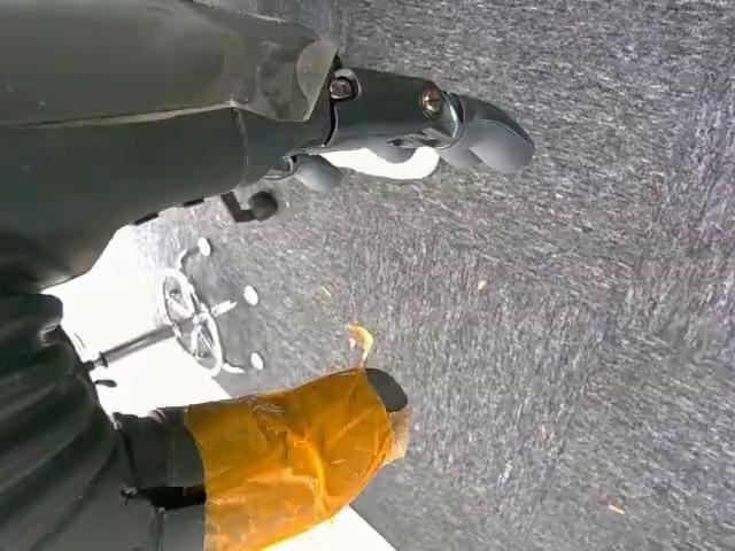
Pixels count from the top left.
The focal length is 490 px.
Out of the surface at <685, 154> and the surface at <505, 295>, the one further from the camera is the surface at <505, 295>.
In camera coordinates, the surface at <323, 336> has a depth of 107.6 centimeters.
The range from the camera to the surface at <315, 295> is 105.0 centimeters.
